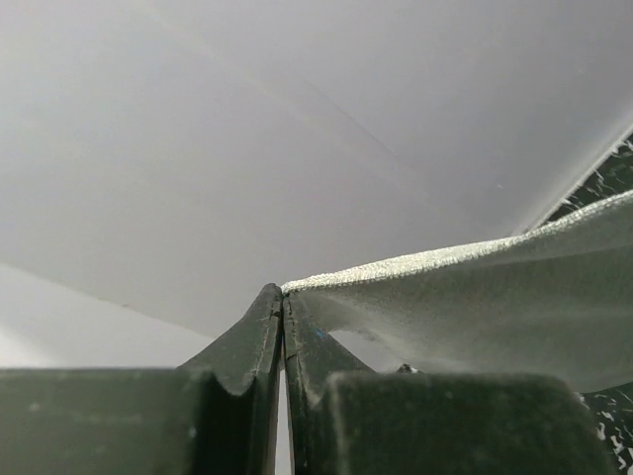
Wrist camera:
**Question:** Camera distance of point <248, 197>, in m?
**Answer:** 0.615 m

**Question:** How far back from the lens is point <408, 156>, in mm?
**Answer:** 650 mm

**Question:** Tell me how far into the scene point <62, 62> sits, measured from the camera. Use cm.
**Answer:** 47.7 cm

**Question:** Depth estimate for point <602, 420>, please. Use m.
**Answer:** 0.551 m

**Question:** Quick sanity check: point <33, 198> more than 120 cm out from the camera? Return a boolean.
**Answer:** false

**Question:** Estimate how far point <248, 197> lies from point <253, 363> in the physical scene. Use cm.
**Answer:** 54.8 cm

